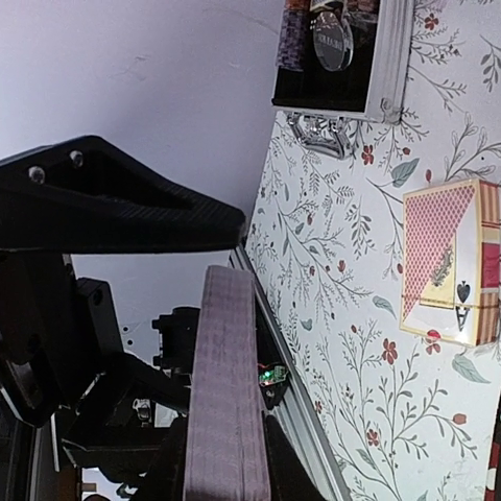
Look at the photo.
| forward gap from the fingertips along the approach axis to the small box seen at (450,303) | 7.8 cm |
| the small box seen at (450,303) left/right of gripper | right |
